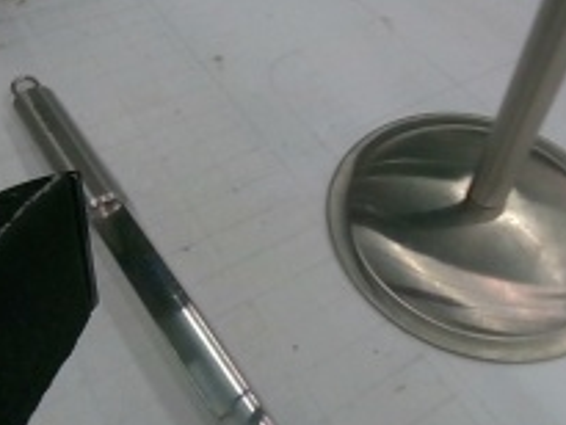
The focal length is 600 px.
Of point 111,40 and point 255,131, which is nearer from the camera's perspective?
point 255,131

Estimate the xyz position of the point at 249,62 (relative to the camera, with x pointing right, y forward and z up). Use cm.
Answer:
(-2.0, 36.6, 9.3)

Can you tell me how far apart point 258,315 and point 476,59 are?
22.7 centimetres

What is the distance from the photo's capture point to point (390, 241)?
0.907 feet

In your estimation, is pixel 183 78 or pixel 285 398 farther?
pixel 183 78

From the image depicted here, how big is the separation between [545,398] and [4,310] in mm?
224

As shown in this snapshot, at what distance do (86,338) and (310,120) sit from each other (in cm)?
16.3

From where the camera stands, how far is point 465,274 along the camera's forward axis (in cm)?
26.5

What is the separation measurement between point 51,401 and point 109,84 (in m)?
0.187

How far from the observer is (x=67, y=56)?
366 millimetres

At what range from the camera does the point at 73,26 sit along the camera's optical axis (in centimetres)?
38.7

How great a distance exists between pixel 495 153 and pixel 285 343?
4.68 inches

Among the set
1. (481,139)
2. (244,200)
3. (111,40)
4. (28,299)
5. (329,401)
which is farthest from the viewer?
(111,40)

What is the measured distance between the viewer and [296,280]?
27.0 cm

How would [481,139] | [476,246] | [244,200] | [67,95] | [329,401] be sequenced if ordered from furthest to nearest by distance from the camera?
1. [67,95]
2. [481,139]
3. [244,200]
4. [476,246]
5. [329,401]

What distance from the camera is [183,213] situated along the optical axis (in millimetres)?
291

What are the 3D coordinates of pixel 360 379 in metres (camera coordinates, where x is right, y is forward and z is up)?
(0.031, 0.241, -0.066)

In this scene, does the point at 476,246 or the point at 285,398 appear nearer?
the point at 285,398

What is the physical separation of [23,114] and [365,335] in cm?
21.3

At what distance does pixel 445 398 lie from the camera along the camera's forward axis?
237 mm

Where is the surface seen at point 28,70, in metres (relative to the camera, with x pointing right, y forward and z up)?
(-0.151, 0.358, 0.085)

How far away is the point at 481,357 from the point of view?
245 mm

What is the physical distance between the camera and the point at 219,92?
34.8cm
